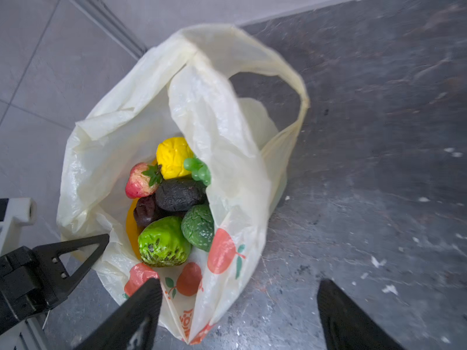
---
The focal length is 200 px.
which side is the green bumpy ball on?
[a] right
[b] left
b
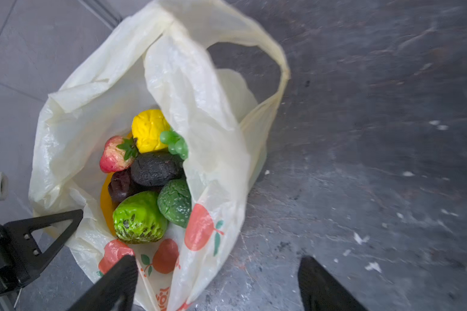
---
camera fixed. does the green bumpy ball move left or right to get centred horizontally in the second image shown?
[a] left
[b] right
b
